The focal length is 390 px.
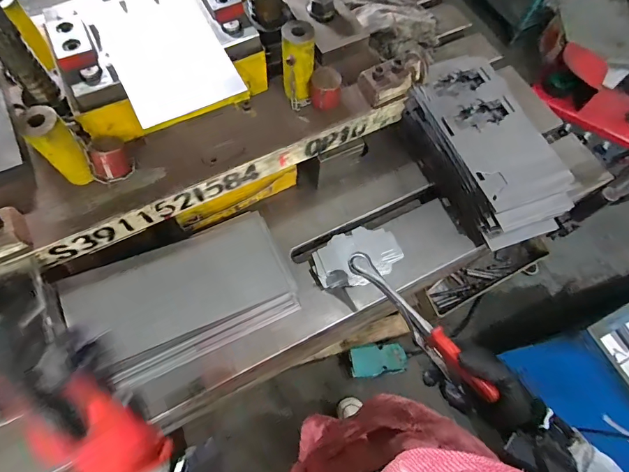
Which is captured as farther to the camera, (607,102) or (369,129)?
(607,102)

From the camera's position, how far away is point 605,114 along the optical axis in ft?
3.636

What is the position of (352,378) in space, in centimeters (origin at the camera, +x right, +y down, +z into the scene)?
(13.0, 49.3, 134.4)

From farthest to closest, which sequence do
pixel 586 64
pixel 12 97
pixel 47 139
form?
pixel 586 64 → pixel 12 97 → pixel 47 139

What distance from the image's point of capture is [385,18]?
71.5 centimetres

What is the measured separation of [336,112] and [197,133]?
193mm

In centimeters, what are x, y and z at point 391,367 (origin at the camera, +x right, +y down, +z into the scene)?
(26.1, 44.7, 132.0)

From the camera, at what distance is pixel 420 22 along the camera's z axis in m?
0.733

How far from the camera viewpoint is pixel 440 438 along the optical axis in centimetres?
50.0

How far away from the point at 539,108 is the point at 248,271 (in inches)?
25.37

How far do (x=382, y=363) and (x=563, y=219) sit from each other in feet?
2.568

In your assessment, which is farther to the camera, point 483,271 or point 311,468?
point 483,271

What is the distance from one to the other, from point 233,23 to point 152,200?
0.776 feet

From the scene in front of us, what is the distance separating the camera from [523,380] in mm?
1195

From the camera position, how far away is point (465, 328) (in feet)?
4.890

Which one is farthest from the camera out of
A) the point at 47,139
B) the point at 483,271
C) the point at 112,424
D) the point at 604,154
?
the point at 604,154

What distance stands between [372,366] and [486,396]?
0.953m

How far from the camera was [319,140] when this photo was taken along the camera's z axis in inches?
20.97

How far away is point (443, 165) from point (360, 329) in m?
0.867

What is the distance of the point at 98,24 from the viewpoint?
0.465 m

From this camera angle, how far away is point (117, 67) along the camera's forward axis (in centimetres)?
44.5

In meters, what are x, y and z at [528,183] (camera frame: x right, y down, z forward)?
(0.346, -0.084, 0.631)

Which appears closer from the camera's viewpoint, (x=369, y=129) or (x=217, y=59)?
(x=217, y=59)
